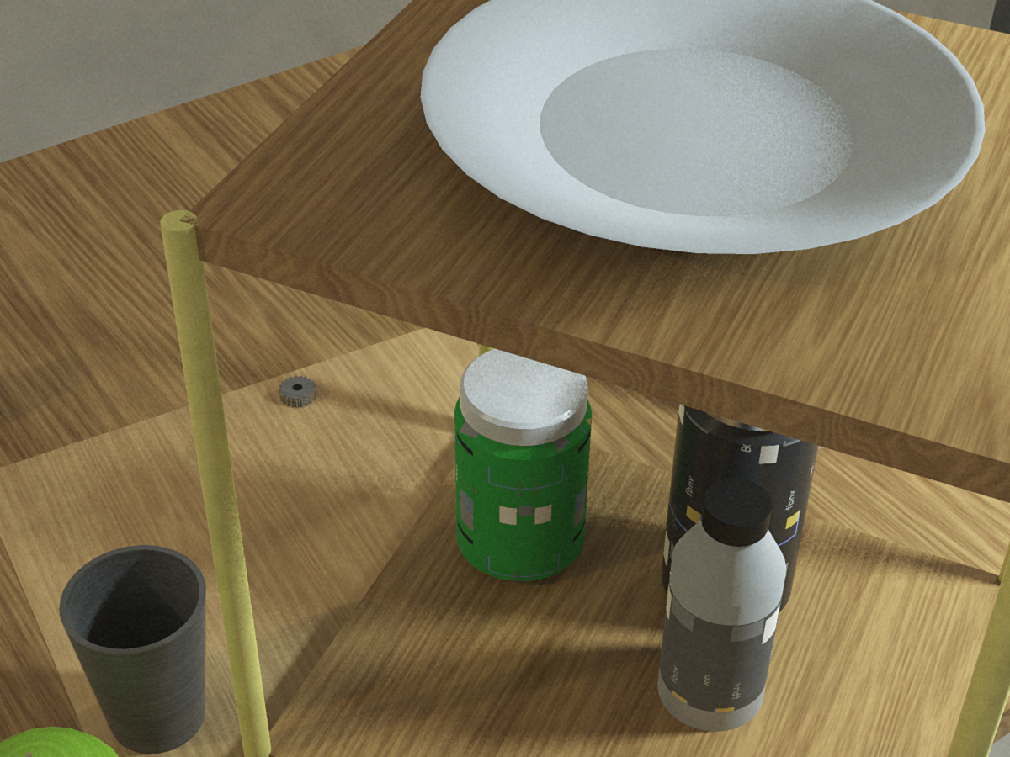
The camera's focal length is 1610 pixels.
### Please report the distance between the lens and the cup seen at x=134, y=615. No need to be exact.
Approx. 79 cm.

### The bottle seen at x=722, y=610 — depth? No need to be exact.
Approx. 72 cm.

### Estimate the distance that separates the spot at pixel x=12, y=538 and the gear seen at x=297, y=391. No need to be exact.
Approx. 19 cm.

### From where the camera stands, is the jar seen at x=521, y=466 or the gear seen at x=297, y=391 closer?
The jar.

### I need to know if the spot at pixel x=602, y=731 is closer than 60 cm to the camera. Yes or no?
No.

### At what distance from the camera does the spot at pixel x=822, y=132 appear? No need to be exact.
Approx. 61 cm.

### How far away from the viewer does the spot at pixel x=918, y=712 sit? No need to be exact.
Approx. 79 cm.

### Tell me if the spot at pixel x=318, y=77 is beyond 60 cm from the camera. Yes or no?
Yes.

